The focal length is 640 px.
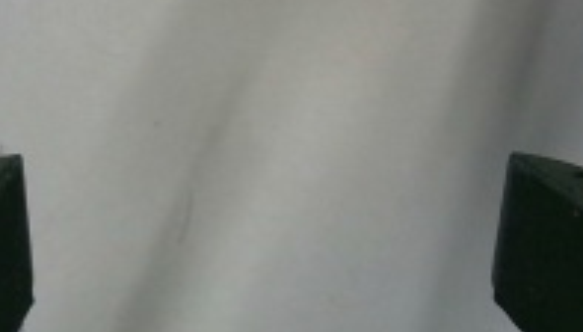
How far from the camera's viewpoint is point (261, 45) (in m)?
0.18

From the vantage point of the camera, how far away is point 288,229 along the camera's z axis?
17.5 centimetres

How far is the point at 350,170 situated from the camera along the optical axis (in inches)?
7.15

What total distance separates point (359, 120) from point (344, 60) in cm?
1.8

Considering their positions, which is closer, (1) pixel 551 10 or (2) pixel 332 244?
(2) pixel 332 244

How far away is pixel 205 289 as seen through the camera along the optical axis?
168mm

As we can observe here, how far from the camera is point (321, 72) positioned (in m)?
0.18

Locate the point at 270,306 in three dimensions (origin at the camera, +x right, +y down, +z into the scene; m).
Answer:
(-0.006, 0.037, 0.171)

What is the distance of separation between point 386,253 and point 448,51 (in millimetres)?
62

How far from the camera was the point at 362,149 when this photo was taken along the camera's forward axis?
183mm

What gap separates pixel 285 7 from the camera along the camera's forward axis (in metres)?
0.19

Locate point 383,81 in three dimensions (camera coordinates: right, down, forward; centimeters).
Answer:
(2.6, -2.4, 18.8)

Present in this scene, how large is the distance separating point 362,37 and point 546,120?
5.8 cm

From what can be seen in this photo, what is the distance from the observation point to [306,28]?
0.19 meters

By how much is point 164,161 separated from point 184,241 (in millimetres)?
22

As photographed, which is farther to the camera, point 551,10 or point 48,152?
point 551,10

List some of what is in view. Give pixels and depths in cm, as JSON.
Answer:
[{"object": "white table", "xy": [208, 87], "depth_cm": 17.8}]
